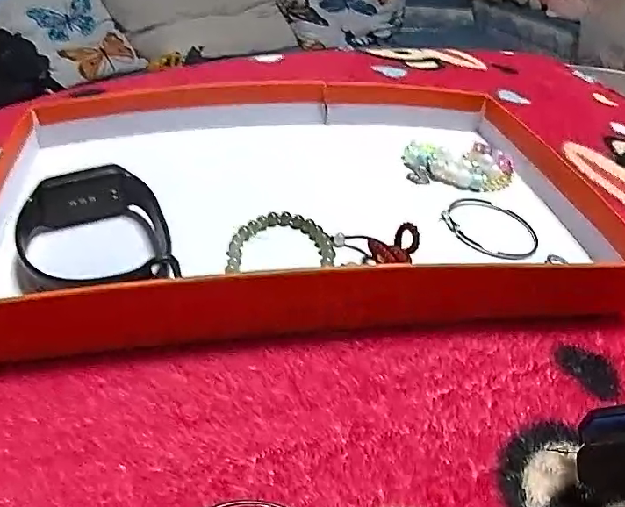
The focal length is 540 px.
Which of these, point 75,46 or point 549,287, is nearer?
point 549,287

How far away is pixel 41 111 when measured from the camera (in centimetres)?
33.7

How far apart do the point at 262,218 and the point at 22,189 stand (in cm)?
15.7

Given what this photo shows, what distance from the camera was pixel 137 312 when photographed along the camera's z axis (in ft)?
0.64

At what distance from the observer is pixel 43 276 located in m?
0.21

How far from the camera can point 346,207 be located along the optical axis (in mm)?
301

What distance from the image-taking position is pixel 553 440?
0.613 feet

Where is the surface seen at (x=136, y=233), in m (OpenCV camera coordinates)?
(-0.089, -0.012, 0.267)

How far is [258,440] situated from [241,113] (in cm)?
25.9

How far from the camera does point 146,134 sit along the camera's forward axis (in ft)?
1.20

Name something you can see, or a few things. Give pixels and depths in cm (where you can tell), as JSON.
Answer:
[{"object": "matte black smart band", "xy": [93, 227]}, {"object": "pastel bead bracelet", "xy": [461, 166]}, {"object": "shallow orange cardboard tray", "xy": [295, 305], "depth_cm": 20.9}, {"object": "green bead bracelet", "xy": [285, 241]}]

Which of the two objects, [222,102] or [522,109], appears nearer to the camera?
[222,102]

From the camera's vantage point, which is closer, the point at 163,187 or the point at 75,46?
the point at 163,187

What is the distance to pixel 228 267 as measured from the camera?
0.25m

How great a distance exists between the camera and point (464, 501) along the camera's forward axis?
0.16 metres

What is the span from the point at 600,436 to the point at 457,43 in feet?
7.58

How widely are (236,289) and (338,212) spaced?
0.368ft

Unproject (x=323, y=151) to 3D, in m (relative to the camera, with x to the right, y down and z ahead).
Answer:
(0.008, -0.068, 0.354)
